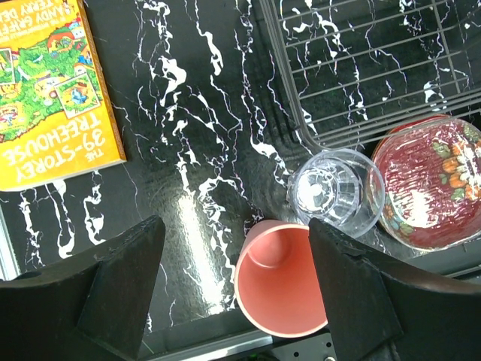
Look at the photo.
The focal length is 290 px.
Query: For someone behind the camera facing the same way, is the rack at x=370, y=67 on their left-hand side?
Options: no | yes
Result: no
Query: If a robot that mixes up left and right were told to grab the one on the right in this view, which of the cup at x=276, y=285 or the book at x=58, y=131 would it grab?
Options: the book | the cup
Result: the book
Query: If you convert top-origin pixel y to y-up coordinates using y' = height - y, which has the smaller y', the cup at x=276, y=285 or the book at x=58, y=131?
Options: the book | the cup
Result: the cup
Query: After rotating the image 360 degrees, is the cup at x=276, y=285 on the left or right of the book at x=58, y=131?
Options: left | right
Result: right
